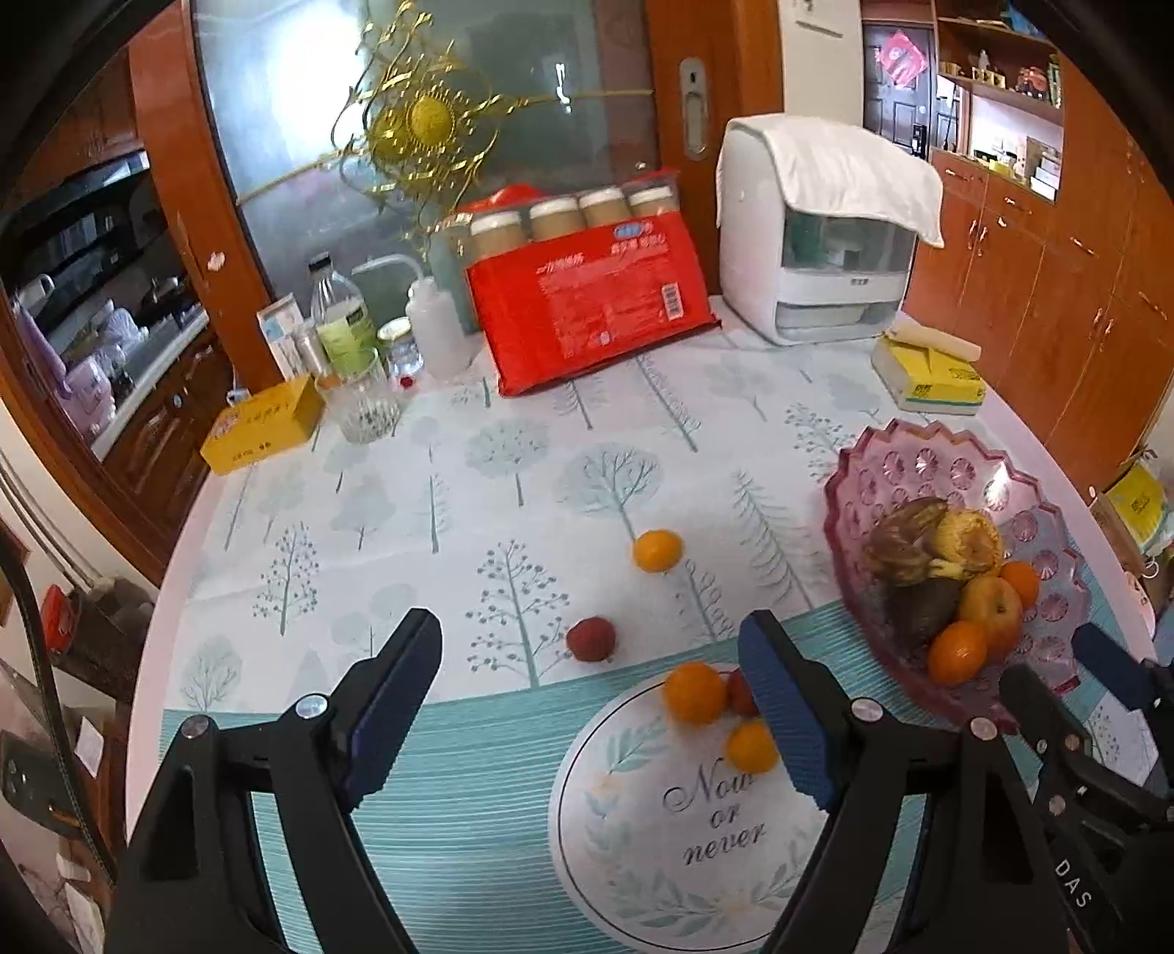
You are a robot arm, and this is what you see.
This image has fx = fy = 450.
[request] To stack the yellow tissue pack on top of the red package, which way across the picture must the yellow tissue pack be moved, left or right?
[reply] Left.
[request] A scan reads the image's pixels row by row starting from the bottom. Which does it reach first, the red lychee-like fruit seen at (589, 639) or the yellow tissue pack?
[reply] The red lychee-like fruit.
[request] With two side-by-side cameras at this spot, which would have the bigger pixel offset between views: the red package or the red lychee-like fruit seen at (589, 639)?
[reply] The red lychee-like fruit.
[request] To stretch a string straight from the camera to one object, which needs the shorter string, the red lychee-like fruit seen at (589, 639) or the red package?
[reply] The red lychee-like fruit.
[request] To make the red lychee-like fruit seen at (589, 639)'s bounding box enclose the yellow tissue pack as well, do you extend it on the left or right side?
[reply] Right.
